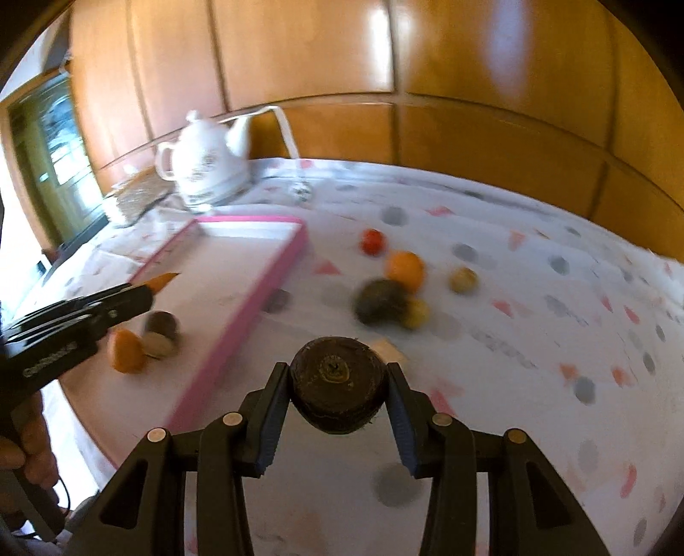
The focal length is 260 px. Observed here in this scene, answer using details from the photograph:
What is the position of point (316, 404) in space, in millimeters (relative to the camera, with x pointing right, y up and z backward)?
(-7, -40, -94)

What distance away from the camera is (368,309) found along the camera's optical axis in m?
0.202

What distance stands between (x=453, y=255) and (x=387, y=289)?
4.84 inches

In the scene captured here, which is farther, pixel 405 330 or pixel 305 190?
pixel 305 190

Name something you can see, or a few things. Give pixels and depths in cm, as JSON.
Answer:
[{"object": "dark round vegetable", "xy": [338, 383], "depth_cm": 9.9}, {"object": "orange fruit", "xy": [406, 267], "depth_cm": 22.4}, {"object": "tan fruit", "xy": [463, 279], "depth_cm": 22.8}, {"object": "yellowish fruit", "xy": [417, 312], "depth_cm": 20.0}, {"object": "patterned tablecloth", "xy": [535, 308], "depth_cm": 21.4}, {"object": "small red fruit", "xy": [372, 242], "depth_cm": 27.2}]

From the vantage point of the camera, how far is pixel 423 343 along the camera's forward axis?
0.667ft

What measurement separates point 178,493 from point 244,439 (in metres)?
0.030

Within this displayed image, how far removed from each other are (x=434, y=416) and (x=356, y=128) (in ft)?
1.541

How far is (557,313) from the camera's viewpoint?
20.5 cm

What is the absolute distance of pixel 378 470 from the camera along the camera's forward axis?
136 mm

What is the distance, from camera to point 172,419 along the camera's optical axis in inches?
5.27

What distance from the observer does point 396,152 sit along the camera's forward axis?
40.5 centimetres

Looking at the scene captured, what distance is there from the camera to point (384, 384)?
102 mm

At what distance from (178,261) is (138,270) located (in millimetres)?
60

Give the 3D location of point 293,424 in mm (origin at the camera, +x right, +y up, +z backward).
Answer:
(-28, -85, -161)

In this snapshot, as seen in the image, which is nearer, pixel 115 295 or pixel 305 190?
pixel 115 295

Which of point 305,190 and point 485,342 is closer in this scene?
point 485,342

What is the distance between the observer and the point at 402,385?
9.8 centimetres
